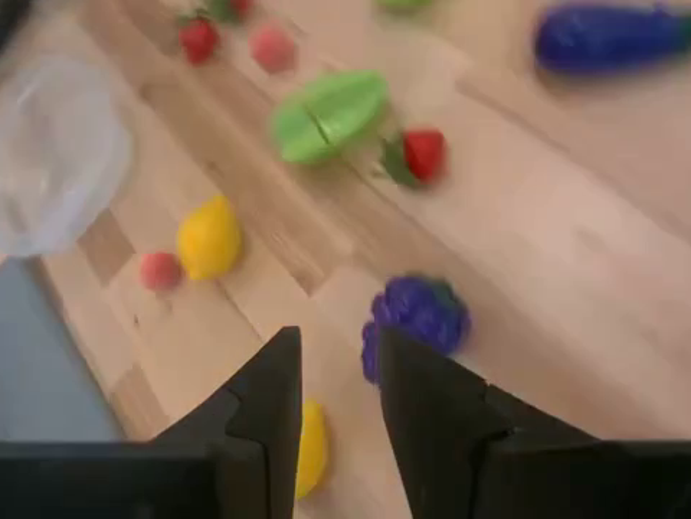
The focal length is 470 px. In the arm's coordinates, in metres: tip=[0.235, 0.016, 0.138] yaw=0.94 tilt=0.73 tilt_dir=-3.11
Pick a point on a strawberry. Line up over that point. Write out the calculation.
Strawberry: at (199, 35)
Where the gripper would land: (464, 348)
Error right in the picture ≈ -0.187 m
Error up in the picture ≈ 0.249 m
Picture right, in the arm's axes = (cos(yaw), sin(yaw)) = (cos(0.94), sin(0.94)) = (0.590, 0.808)
Picture up, in the arm's axes = (-sin(yaw), cos(yaw)) = (-0.808, 0.590)
Move = error right * picture right + error up * picture up = -0.187 * (0.590, 0.808) + 0.249 * (-0.808, 0.590) = (-0.312, -0.004) m
Target = tip + move = (0.235, 0.016) + (-0.312, -0.004) = (-0.077, 0.012) m
Distance to move = sqrt((-0.312)^2 + (-0.004)^2) = 0.312 m
Lined up before the move (within 0.02 m)? 0.312 >= 0.02, so no
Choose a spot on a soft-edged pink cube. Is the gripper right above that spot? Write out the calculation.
Soft-edged pink cube: at (272, 48)
Where the gripper would land: (464, 348)
Error right in the picture ≈ -0.117 m
Error up in the picture ≈ 0.215 m
Picture right, in the arm's axes = (cos(yaw), sin(yaw)) = (cos(0.94), sin(0.94)) = (0.590, 0.808)
Picture up, in the arm's axes = (-sin(yaw), cos(yaw)) = (-0.808, 0.590)
Move = error right * picture right + error up * picture up = -0.117 * (0.590, 0.808) + 0.215 * (-0.808, 0.590) = (-0.243, 0.032) m
Target = tip + move = (0.235, 0.016) + (-0.243, 0.032) = (-0.008, 0.048) m
Distance to move = sqrt((-0.243)^2 + 0.032^2) = 0.245 m
Lined up (within 0.02 m)? 0.245 >= 0.02, so no
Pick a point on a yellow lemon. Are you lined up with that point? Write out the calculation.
Yellow lemon: at (209, 240)
Where the gripper would land: (464, 348)
Error right in the picture ≈ -0.149 m
Error up in the picture ≈ 0.071 m
Picture right, in the arm's axes = (cos(yaw), sin(yaw)) = (cos(0.94), sin(0.94)) = (0.590, 0.808)
Picture up, in the arm's axes = (-sin(yaw), cos(yaw)) = (-0.808, 0.590)
Move = error right * picture right + error up * picture up = -0.149 * (0.590, 0.808) + 0.071 * (-0.808, 0.590) = (-0.145, -0.079) m
Target = tip + move = (0.235, 0.016) + (-0.145, -0.079) = (0.090, -0.063) m
Distance to move = sqrt((-0.145)^2 + (-0.079)^2) = 0.165 m
Lined up (within 0.02 m)? 0.165 >= 0.02, so no
